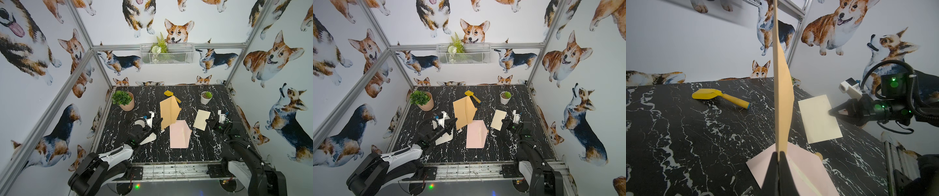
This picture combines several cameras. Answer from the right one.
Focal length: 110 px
| the cream letter paper at (817, 118)/the surface at (854, 129) farther from lens | the surface at (854, 129) |
| which farther the surface at (739, 102) or the surface at (753, 147) | the surface at (739, 102) |
| distance between the surface at (872, 92) and the cream letter paper at (817, 118) | 18in |
| estimated depth of the surface at (722, 51) | 20in |
| the surface at (722, 51) to the surface at (739, 102) straight line | 11in |
| measured depth of the surface at (872, 92) | 23in |
| the surface at (819, 99) range from camera | 15in |
| the surface at (828, 117) depth from viewpoint | 14in |
